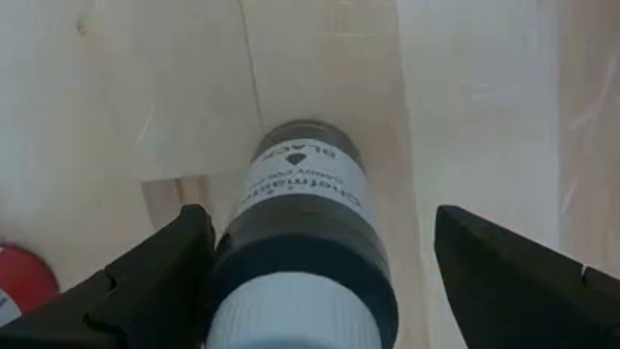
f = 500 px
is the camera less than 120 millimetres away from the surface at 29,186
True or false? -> false
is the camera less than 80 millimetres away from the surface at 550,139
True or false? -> false
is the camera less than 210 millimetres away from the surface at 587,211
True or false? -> true
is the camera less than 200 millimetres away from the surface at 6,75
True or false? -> true
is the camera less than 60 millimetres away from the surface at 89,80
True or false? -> false
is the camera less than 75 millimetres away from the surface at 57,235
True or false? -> false
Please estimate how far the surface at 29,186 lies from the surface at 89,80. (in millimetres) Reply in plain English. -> distance from the surface at 29,186 to the surface at 89,80 is roughly 43 millimetres
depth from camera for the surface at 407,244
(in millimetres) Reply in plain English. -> From where the picture was taken, the surface at 407,244 is about 163 millimetres away.
